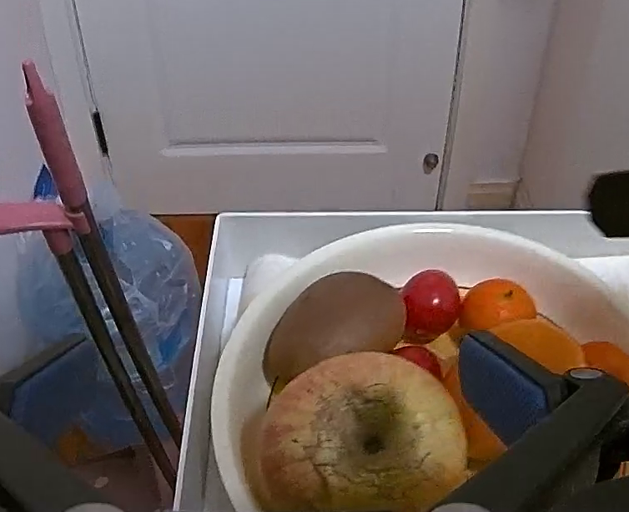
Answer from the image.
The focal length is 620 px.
is the camera less than 30 centimetres away from the apple at (360, 442)

Yes

quick check: the white bowl at (596, 292) or pixel (489, 28) closer to cam?

white bowl at (596, 292)

Of pixel (53, 229) and pixel (264, 152), which lies nearer to the camera?

pixel (53, 229)

Is pixel (260, 473) more than 40 centimetres from where the picture was taken?

No

Where along the depth axis is pixel (448, 5), counting from the camera, in cm?

110.0

